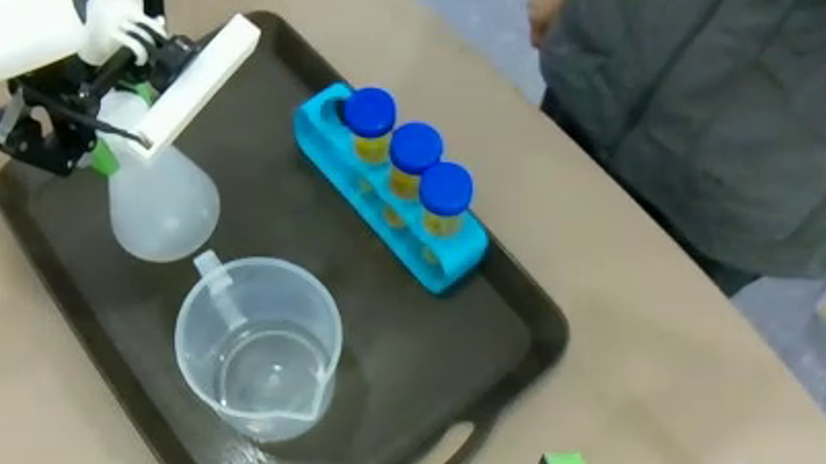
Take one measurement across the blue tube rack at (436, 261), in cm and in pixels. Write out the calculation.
Physical size ≈ 17.2 cm
Edge pixels: (305, 103), (468, 272)
Apparent size = √((468 − 305)² + (272 − 103)²) = 235 px
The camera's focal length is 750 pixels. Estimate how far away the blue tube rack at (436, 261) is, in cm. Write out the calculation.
Depth = focal length × physical size / apparent size = 750 × 17.2 / 235 = 54.9 cm
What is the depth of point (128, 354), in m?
0.53
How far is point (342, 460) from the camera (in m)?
0.50
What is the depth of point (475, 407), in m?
0.51
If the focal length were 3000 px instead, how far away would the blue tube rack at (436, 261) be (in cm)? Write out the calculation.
Depth = focal length × physical size / apparent size = 3000 × 17.2 / 235 = 219.6 cm
